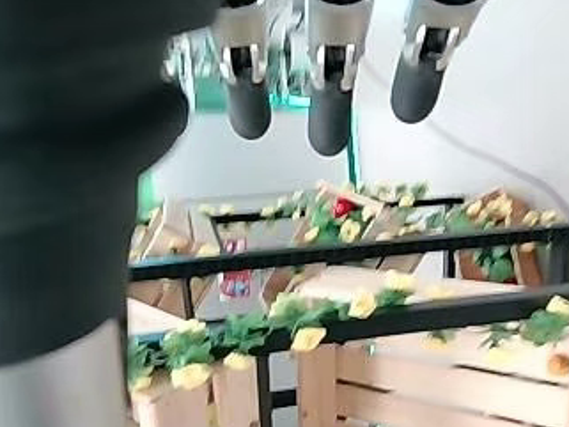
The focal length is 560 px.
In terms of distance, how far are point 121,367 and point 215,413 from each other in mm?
535

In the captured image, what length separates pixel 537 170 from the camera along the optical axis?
1267mm

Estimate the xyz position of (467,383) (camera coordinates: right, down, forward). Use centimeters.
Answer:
(27.0, 25.3, 82.9)

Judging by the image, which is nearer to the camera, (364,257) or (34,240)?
(34,240)

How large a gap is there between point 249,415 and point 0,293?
1.884ft

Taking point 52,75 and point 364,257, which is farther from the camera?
point 364,257

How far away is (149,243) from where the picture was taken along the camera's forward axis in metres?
1.05

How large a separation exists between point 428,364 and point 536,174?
624mm

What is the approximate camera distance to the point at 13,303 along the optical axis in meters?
0.06

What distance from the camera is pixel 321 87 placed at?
0.608 ft

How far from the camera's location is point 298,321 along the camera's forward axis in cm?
59.8

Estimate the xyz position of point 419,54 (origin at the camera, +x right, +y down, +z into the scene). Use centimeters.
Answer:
(3.7, -4.4, 16.2)

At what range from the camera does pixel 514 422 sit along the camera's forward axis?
2.666 feet

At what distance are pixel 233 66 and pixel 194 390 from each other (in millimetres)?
440

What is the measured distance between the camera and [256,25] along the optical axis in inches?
6.22

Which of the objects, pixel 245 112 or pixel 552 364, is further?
pixel 552 364

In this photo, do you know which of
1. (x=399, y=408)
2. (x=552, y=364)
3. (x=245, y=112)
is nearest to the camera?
(x=245, y=112)

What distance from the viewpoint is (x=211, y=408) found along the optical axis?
1.877 feet

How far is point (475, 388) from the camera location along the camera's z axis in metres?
0.83

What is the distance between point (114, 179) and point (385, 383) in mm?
874

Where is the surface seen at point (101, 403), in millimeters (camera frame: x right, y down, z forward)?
(-24, 25, 70)

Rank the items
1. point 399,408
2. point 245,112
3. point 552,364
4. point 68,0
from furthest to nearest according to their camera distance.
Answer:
point 399,408 → point 552,364 → point 245,112 → point 68,0

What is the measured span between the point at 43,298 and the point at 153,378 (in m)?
0.53
